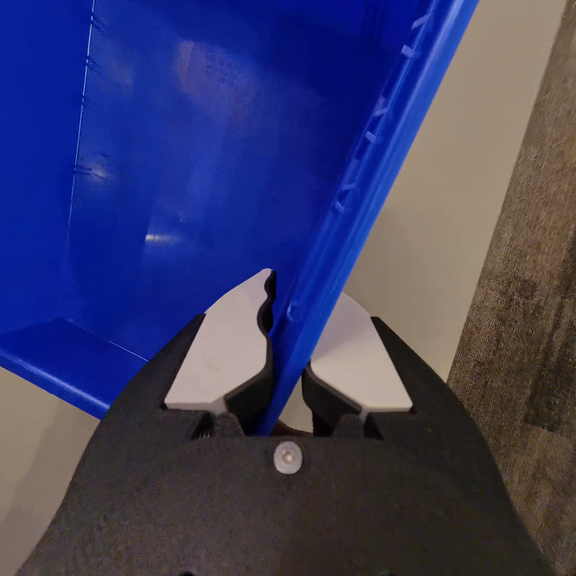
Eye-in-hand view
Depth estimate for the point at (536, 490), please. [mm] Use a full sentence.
The range from the camera to the point at (536, 490) is 857 mm.
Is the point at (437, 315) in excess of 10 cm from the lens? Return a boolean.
True
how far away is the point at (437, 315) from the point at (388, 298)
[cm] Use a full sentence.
The vector from the point at (388, 298) to the point at (437, 315) has a length of 4.3 cm.
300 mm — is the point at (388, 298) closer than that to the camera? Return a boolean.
True
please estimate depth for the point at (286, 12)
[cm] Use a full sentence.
The point at (286, 12) is at a depth of 12.8 cm.
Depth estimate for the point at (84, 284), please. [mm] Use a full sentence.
The point at (84, 284) lies at roughly 190 mm from the camera.
